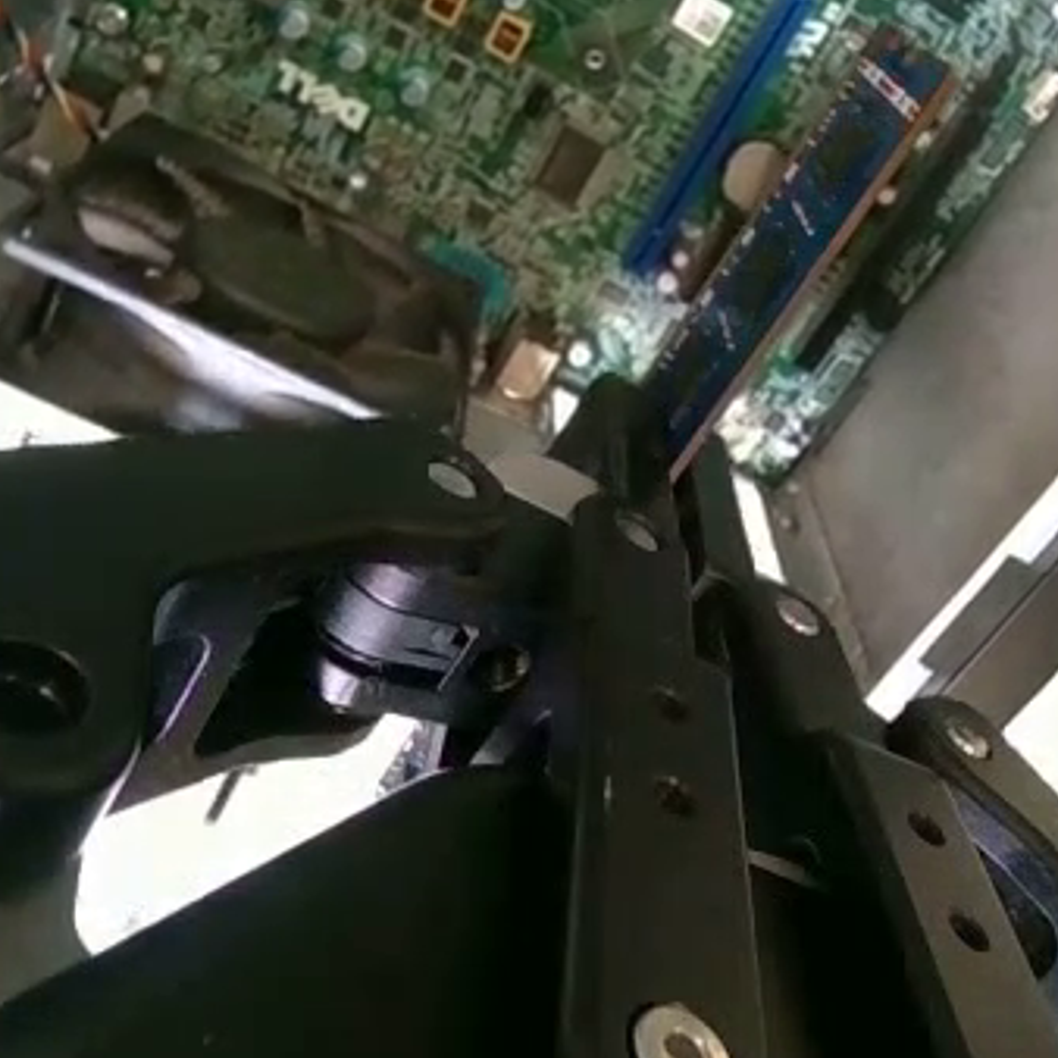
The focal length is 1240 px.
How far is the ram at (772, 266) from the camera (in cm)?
14.1
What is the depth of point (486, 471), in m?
0.123
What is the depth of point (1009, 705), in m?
0.259
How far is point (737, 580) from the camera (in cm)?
12.7
